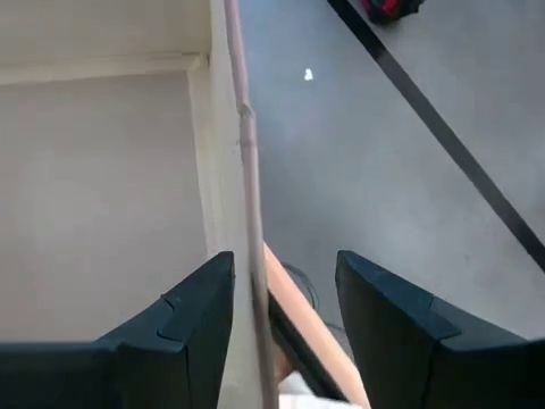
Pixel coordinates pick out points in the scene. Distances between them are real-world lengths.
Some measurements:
Determine the distance from point x=436, y=143 to point x=426, y=124. A rough figure will do. Spell it out.
Answer:
Eight centimetres
Determine the distance from point x=401, y=26 to point x=5, y=306. A rough figure will do. Spell it out.
Answer:
One hundred fifty-two centimetres
Determine the distance from point x=158, y=82 to point x=350, y=308. A rough figure will do. Spell it out.
Answer:
Twenty-nine centimetres
Depth of point x=313, y=80 from the viewer? A rough figure will do. Spell it out.
Answer:
One hundred thirty centimetres
Find the distance between point x=5, y=306 and the camera. A rough figure will do. Spell it out.
Answer:
Twenty-eight centimetres
